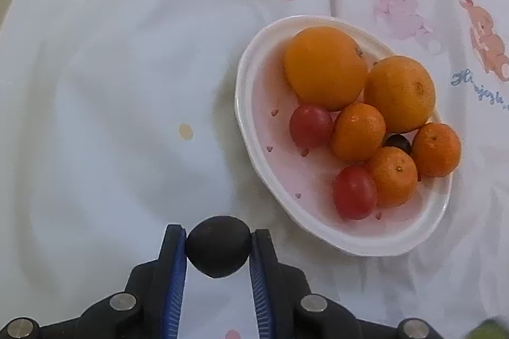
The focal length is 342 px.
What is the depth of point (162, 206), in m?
0.190
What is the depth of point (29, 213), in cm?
16.9
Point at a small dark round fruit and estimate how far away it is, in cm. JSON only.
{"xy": [217, 253], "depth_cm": 11.0}
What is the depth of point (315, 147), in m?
0.228
